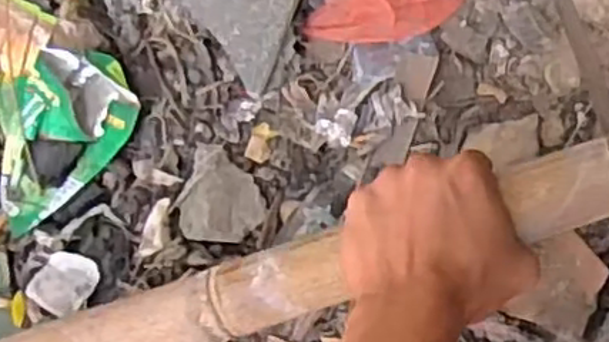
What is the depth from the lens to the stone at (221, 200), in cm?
64.6
